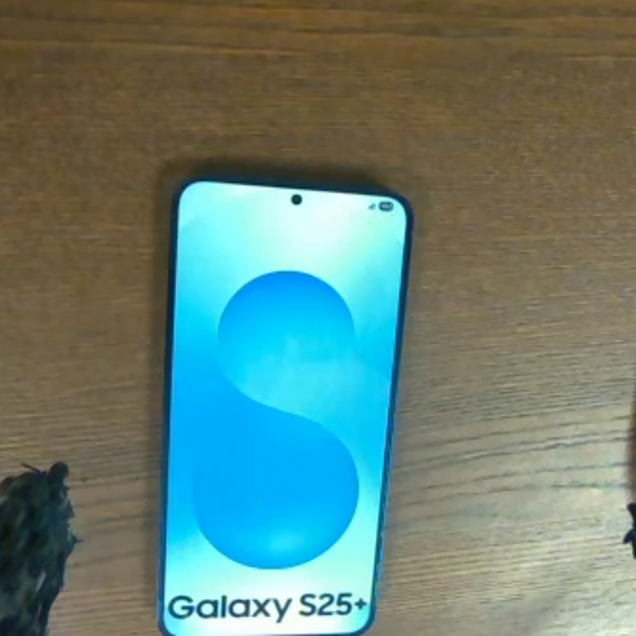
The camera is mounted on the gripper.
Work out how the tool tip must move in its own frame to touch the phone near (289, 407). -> 25 millimeters left; 53 millimeters down; 98 millimeters forward
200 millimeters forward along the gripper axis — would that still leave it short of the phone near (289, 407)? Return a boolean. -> false
